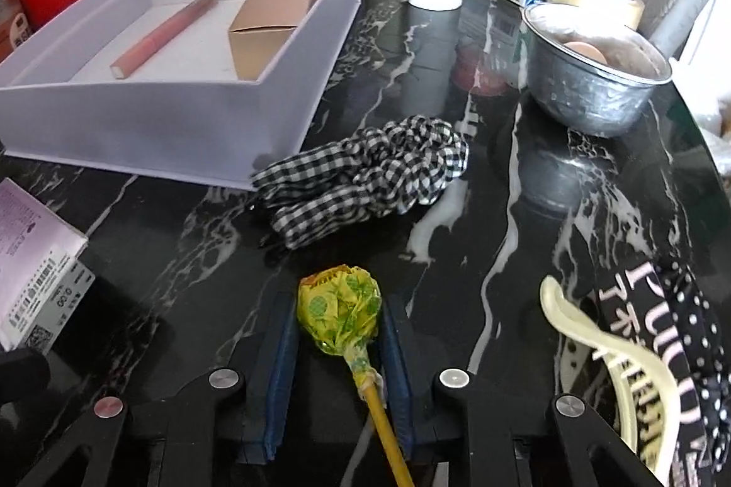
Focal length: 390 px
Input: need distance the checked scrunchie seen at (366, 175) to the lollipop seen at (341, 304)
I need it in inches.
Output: 2.2
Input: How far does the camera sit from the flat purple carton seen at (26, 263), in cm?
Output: 10.2
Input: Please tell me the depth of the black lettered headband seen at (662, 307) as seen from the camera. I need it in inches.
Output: 3.9
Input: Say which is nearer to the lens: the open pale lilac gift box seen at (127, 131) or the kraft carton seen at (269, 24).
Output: open pale lilac gift box
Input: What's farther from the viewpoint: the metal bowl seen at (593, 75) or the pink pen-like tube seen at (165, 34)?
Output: pink pen-like tube
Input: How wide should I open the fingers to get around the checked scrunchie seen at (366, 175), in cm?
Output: 3.5
